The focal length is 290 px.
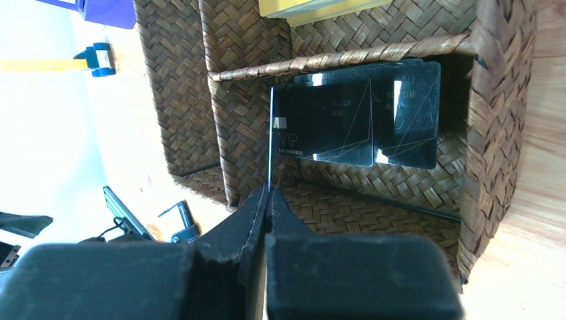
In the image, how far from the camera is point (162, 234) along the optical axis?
60.8 cm

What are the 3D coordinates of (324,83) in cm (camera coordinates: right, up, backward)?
(2.8, 4.8, -18.1)

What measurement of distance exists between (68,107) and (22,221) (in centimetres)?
48.0

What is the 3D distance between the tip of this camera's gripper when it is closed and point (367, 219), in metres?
0.071

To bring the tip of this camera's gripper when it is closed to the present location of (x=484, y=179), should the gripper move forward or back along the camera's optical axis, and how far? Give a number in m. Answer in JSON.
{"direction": "back", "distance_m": 0.054}

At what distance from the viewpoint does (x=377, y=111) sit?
16.1 cm

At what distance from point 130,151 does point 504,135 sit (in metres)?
0.673

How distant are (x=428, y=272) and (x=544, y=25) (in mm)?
156

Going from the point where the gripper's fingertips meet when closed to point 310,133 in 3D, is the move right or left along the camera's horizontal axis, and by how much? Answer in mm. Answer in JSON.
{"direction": "right", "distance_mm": 27}

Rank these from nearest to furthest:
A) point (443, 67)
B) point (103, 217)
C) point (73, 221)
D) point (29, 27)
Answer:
point (443, 67) → point (29, 27) → point (73, 221) → point (103, 217)

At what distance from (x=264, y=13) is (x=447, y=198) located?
17.1 centimetres

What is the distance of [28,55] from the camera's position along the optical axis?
74.1 cm

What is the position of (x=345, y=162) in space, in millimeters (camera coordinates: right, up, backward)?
(42, -3, -184)

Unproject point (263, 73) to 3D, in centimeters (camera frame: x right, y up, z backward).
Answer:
(-0.8, 4.4, -14.9)

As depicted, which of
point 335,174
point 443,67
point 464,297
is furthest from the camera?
point 335,174

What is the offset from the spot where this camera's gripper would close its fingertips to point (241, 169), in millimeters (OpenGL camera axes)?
(-23, 10, -63)

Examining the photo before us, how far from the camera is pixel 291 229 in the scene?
3.50 inches

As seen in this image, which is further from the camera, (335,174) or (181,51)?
(181,51)

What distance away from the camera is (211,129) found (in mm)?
312

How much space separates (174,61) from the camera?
274 mm

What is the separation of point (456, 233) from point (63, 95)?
99.5cm

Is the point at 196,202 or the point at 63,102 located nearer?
the point at 196,202

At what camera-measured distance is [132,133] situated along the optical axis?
1.949ft

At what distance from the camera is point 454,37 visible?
0.285ft

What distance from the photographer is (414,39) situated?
0.164 m

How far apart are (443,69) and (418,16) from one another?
0.109ft

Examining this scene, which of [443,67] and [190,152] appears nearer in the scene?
[443,67]
